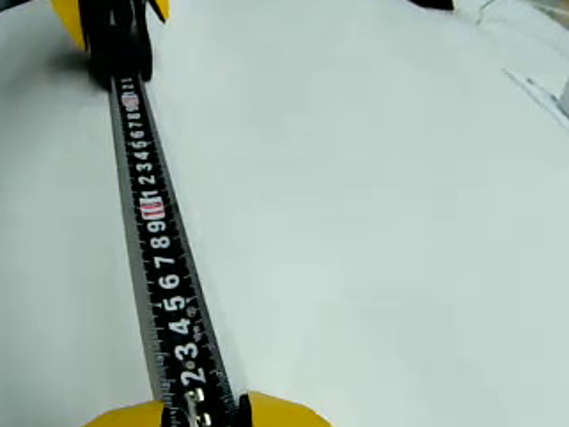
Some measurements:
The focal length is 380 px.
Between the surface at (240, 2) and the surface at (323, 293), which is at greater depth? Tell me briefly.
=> The surface at (240, 2) is the more distant one.
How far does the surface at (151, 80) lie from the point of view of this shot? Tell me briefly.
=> 0.251 m, roughly.
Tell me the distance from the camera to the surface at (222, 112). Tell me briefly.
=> Depth: 0.231 m.
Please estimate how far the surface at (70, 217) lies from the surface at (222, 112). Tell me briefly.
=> I get 0.115 m.
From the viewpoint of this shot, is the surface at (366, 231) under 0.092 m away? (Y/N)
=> N.
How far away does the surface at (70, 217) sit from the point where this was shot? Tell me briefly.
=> Estimated at 0.168 m.
